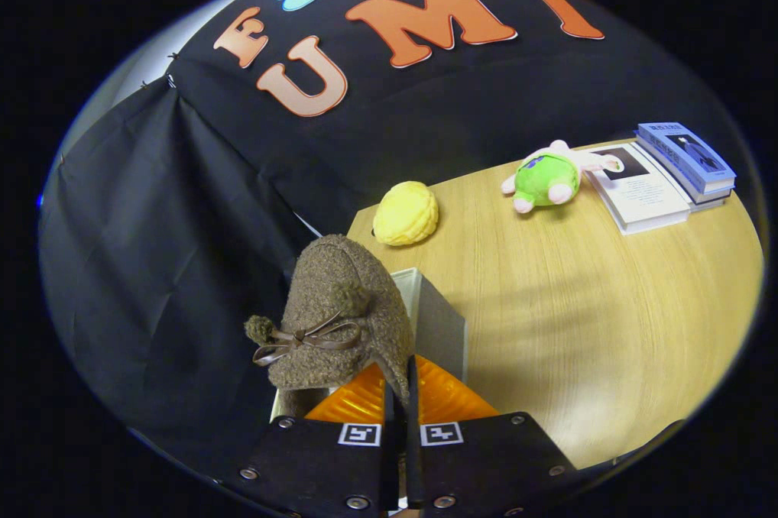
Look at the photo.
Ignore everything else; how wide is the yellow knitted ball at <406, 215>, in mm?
roughly 148 mm
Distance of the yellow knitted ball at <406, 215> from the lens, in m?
roughly 0.519 m
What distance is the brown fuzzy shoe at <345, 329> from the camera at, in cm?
roughly 12.3 cm
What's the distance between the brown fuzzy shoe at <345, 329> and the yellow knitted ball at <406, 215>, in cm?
roughly 42.1 cm
